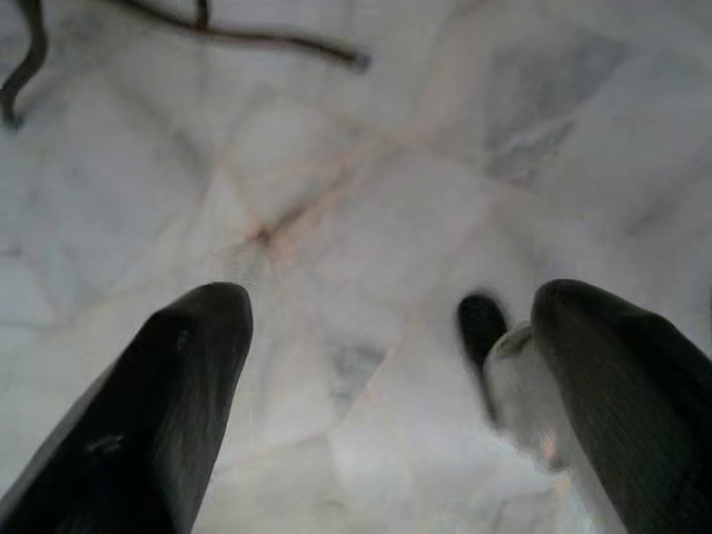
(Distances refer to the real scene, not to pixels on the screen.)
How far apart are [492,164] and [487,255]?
0.134 m

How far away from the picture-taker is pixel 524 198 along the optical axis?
647 mm

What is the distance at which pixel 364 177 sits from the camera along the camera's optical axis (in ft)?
2.260

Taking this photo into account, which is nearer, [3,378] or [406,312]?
[406,312]

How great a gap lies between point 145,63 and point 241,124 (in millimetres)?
252

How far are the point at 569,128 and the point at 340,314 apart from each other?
16.83 inches

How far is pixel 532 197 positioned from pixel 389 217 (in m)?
0.206

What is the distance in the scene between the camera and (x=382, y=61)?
707 millimetres

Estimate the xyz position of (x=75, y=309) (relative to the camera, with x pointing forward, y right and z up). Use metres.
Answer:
(0.820, -0.520, -0.077)

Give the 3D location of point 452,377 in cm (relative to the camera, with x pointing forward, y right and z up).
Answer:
(64.6, 13.1, -15.8)

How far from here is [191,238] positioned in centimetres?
75.3

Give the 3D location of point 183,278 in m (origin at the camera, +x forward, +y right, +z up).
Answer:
(0.749, -0.294, -0.019)

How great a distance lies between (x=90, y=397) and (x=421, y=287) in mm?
614

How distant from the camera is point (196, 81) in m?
0.809

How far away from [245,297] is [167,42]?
0.903m

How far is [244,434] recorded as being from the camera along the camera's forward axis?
0.698 m

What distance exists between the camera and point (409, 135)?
68.2cm

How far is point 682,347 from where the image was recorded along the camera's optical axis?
69 millimetres

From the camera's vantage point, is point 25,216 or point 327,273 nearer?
point 327,273

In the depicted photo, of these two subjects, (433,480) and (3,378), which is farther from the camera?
(3,378)

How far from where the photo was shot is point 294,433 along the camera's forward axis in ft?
2.244
